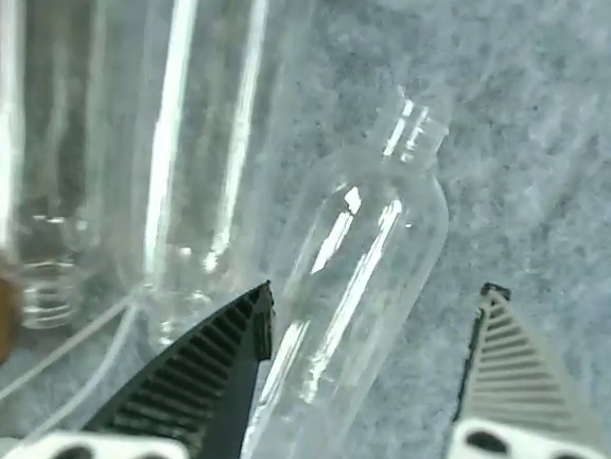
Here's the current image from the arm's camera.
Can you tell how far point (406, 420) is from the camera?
17.7 cm

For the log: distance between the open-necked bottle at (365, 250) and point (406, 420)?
6.8 cm

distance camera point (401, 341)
16.6 cm

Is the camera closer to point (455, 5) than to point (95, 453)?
nope

